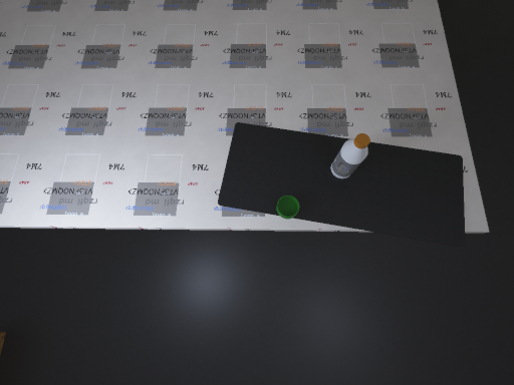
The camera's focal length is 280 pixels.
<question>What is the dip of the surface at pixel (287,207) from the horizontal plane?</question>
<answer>0 degrees</answer>
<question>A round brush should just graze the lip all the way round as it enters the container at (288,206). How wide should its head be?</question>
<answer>52 mm</answer>
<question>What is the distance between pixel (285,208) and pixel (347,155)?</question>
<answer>198 mm</answer>
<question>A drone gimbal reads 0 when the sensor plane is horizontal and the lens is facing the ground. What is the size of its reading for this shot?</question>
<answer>17 degrees</answer>
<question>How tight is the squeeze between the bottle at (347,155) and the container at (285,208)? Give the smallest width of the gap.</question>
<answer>126 mm</answer>
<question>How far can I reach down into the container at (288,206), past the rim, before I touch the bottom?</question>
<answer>21 mm</answer>
